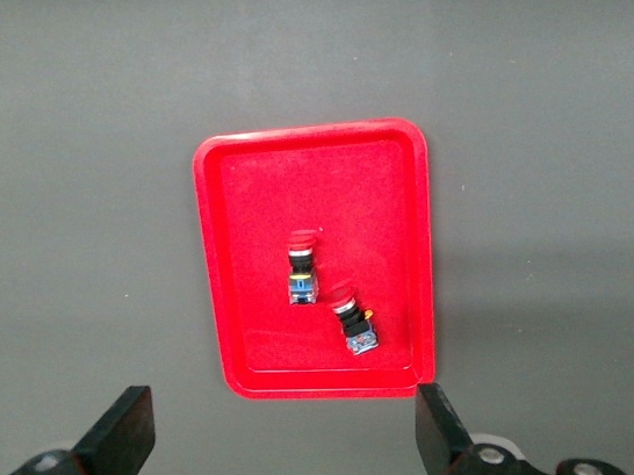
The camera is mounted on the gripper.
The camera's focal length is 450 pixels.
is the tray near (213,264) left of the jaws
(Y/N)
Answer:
Y
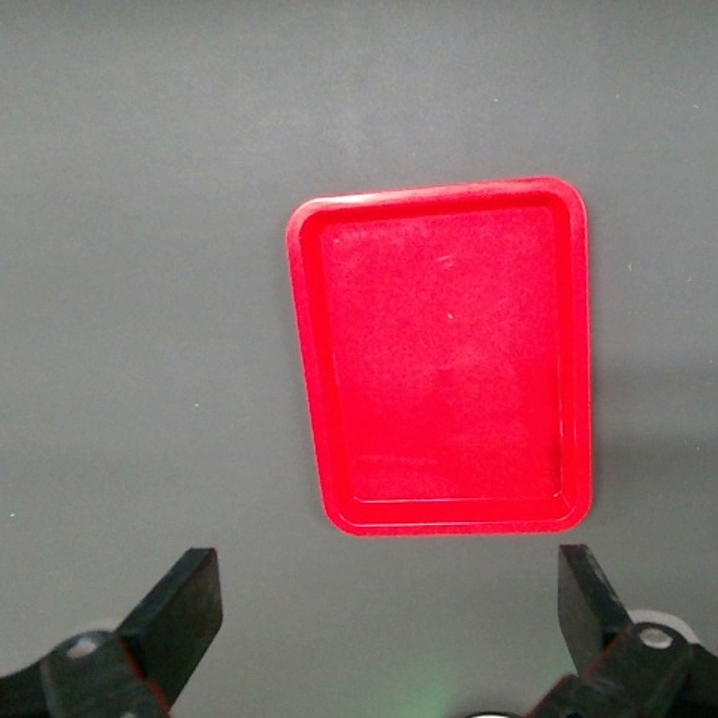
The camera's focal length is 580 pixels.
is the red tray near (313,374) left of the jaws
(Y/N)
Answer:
Y
